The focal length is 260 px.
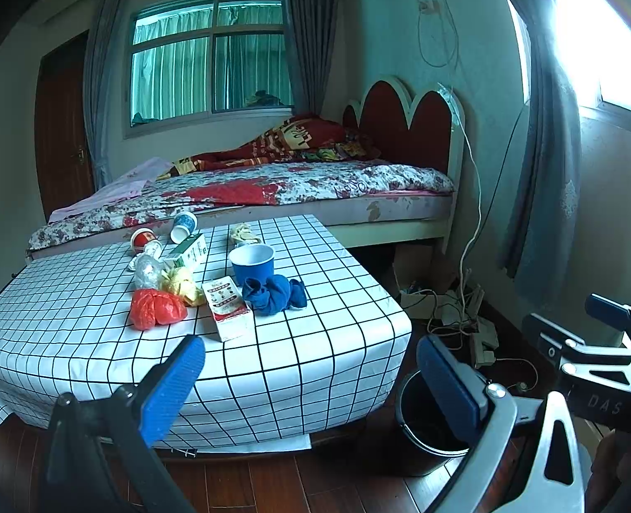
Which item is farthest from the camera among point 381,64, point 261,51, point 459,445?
point 261,51

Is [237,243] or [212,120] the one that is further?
[212,120]

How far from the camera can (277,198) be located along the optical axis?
80.1 centimetres

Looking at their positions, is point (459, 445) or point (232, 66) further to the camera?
point (232, 66)

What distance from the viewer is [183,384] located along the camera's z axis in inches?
3.42

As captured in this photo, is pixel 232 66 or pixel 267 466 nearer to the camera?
pixel 267 466

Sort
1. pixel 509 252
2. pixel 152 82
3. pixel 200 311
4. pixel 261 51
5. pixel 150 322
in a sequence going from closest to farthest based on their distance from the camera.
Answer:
pixel 150 322, pixel 200 311, pixel 509 252, pixel 152 82, pixel 261 51

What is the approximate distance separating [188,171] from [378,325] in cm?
146.4

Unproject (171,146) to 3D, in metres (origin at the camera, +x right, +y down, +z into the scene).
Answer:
(-1.223, -0.954, 1.769)

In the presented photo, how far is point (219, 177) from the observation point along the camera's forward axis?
1.048 meters

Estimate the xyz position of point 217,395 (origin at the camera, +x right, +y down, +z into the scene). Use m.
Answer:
(-0.122, 0.175, 0.268)

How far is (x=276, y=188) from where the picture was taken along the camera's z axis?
2.684 feet

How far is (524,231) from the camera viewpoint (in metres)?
0.593

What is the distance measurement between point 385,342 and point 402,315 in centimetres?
4.9

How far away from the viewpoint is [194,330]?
326 millimetres

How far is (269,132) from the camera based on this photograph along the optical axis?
71.51 inches

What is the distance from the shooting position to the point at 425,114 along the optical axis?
3.474ft

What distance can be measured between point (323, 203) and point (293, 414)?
0.662 m

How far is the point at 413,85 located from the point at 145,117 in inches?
85.61

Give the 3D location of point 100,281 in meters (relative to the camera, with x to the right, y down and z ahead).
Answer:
(-0.497, 0.054, 0.430)

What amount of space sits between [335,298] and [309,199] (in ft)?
1.660

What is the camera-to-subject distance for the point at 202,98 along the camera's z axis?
5.798ft

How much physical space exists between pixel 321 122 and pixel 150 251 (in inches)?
60.03
